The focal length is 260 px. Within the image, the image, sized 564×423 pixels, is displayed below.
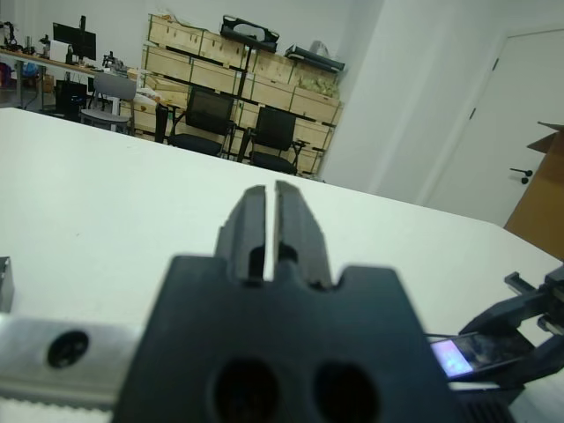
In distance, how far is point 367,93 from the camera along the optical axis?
2498 mm

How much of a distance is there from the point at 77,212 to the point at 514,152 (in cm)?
253.6

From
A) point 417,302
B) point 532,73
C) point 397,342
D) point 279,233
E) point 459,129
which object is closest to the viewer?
point 397,342

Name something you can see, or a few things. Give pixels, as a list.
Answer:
- cardboard box (539, 195)

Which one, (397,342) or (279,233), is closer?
(397,342)

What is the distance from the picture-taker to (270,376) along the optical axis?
0.137 feet

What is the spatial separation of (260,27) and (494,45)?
6.985 feet

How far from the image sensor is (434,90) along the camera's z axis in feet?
7.568

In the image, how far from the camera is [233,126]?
9.307ft

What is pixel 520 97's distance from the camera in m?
1.849

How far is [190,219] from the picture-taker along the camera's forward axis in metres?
0.344

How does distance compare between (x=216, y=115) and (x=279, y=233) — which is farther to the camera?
(x=216, y=115)

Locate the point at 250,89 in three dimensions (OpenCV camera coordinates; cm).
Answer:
(-17.7, -138.0, 291.0)

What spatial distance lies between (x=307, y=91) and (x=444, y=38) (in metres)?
1.260

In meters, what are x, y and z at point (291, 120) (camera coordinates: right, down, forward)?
(0.263, -0.985, 2.771)

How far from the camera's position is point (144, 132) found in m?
2.855

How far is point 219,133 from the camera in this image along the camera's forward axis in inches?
109.29

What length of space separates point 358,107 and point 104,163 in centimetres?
261.0
